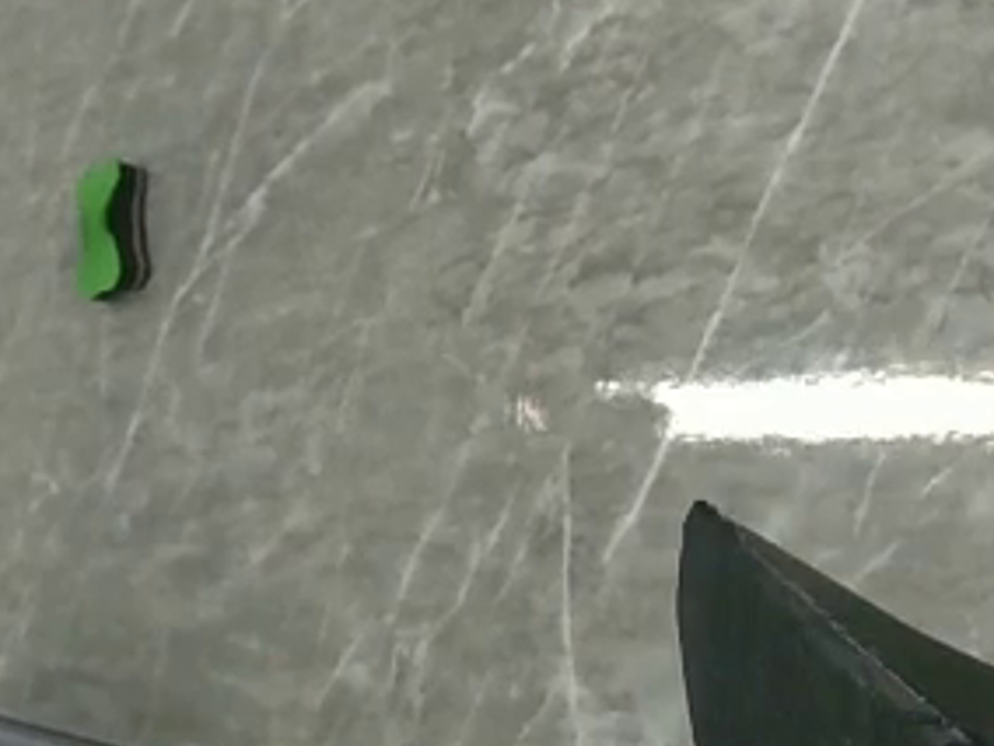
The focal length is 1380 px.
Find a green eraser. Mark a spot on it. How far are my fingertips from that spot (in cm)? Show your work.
Where the fingertips would meet: pixel (293, 539), depth ≈ 14.9 cm
Green eraser: pixel (110, 197), depth ≈ 72.3 cm
Forward = object depth − fingertip depth = 72.3 − 14.9 = 57.4 cm
Right of the fingertips ≈ -11.7 cm
Down from the fingertips ≈ -10.8 cm
Distance = √(forward² + right² + down²) = √(57.4² + (-11.7)² + (-10.8)²) = 59.6 cm
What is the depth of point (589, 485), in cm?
51.8
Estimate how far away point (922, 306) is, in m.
0.446
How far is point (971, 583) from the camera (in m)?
0.421
